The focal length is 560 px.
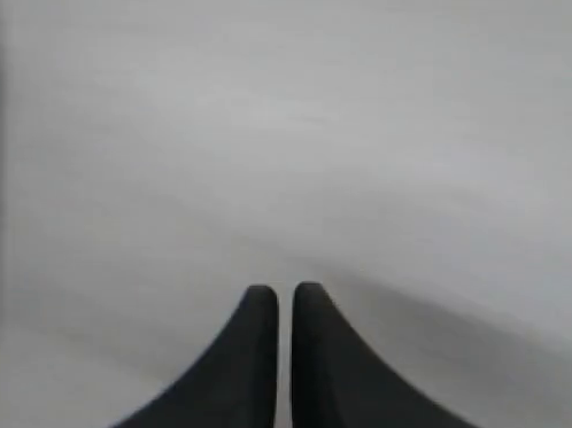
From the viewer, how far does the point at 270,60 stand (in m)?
0.232

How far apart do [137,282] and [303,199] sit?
0.081 m

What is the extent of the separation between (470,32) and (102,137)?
0.511 feet

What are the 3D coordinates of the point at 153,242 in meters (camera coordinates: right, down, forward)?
(-0.057, 0.012, 0.242)

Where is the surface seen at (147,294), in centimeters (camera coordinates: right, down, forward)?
(-6.0, 3.5, 24.3)

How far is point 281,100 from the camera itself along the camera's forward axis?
0.231 meters

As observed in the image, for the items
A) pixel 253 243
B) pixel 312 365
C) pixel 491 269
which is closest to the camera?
pixel 312 365

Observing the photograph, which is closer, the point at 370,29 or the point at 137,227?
the point at 370,29

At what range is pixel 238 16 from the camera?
0.765 ft

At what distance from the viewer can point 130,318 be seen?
9.62 inches

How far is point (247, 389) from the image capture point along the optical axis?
0.249ft

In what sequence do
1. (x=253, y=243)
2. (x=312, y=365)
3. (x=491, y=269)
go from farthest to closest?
(x=253, y=243), (x=491, y=269), (x=312, y=365)

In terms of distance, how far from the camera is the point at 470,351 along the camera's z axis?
0.213m

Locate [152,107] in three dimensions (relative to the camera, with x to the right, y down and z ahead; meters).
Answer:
(-0.057, -0.046, 0.240)

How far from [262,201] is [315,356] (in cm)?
14.9

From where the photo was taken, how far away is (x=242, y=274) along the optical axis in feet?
0.770

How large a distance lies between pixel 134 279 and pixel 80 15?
0.385 feet

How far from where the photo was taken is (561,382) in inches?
8.17

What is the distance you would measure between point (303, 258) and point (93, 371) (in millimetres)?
105

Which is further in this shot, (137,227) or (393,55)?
(137,227)

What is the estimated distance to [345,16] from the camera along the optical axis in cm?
22.5

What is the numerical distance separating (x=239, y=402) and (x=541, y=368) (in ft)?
0.558
